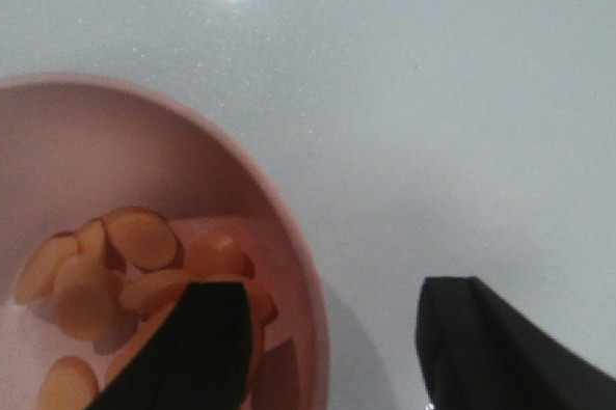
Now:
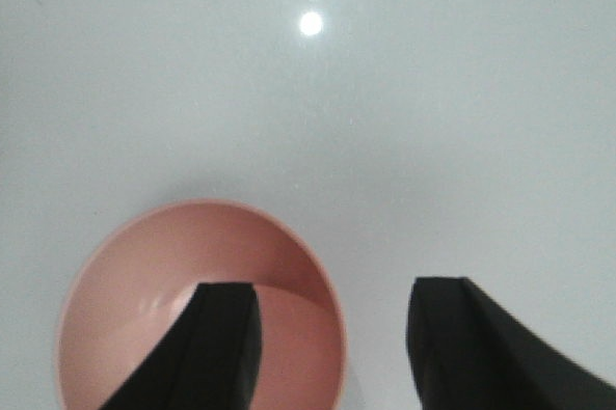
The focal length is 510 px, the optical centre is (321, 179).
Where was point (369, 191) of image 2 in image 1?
[292, 41]
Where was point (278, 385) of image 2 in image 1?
hidden
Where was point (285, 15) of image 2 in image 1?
out of view
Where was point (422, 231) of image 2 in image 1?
[390, 80]
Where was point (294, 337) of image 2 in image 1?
hidden
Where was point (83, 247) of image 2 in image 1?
out of view
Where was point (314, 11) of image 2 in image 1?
out of view
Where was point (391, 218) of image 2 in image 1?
[336, 73]
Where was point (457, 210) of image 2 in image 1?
[435, 32]
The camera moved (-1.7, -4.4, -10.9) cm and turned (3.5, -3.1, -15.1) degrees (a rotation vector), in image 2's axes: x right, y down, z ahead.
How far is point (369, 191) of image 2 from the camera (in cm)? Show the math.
In image 1: (292, 41)
Lens distortion: small
Without the rotation = (292, 41) rotated by (-3.5, 3.1, 15.1) degrees = (352, 74)
Parallax in y = 74 - 191 = -117 px
Pixels from centre = 74 - 179 = -105 px
Depth = (focal length · move down - pixels from centre · move ahead) / parallax = (510 · (-4.4) - (-105) · (-10.9)) / (-117) = (-2244 - 1144.5) / (-117) = -3388.5 / (-117) = 29.0 cm
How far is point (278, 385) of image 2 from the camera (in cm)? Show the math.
In image 1: hidden, so can't triangulate
Depth by eye ≈ 26.2 cm
